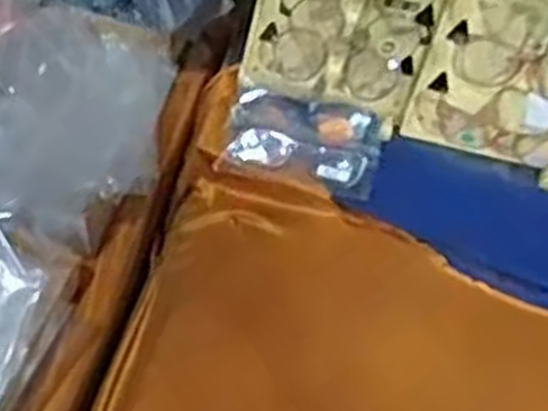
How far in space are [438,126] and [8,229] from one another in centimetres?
41.7

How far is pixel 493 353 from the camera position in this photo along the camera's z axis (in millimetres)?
854

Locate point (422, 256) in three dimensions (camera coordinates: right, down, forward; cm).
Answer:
(14.2, 5.0, 89.0)

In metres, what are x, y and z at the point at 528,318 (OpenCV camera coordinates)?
(0.236, 0.107, 0.876)

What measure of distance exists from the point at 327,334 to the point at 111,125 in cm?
28.1

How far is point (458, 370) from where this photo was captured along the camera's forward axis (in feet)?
2.772

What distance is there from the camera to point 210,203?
90.3cm

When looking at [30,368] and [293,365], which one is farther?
[293,365]

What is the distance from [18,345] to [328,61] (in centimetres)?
39.0

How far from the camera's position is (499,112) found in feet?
2.807

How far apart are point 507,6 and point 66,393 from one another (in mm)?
509

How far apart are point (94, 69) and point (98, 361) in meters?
0.277

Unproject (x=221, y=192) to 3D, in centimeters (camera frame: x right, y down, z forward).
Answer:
(-5.5, -1.3, 90.0)

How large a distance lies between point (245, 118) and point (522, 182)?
0.274 metres

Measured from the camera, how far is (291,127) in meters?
0.881

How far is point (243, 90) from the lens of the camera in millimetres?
879

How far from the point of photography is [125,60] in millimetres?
845

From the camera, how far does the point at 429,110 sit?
86.7 cm

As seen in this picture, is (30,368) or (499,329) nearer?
(30,368)

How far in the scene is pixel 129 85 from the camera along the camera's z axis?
83.4 cm
